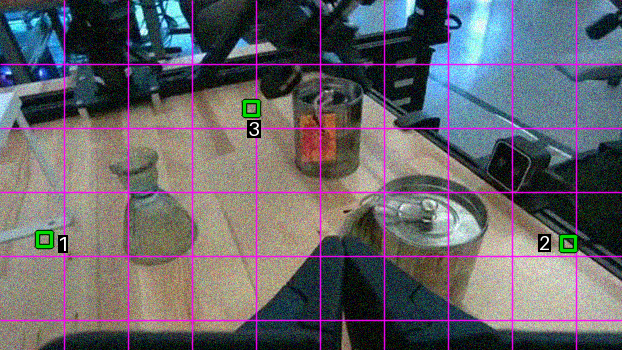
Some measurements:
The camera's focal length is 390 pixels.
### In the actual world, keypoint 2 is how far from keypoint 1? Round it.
Around 52 cm

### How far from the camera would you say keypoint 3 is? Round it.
Around 63 cm

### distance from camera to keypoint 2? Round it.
Around 37 cm

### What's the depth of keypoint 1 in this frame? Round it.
Around 39 cm

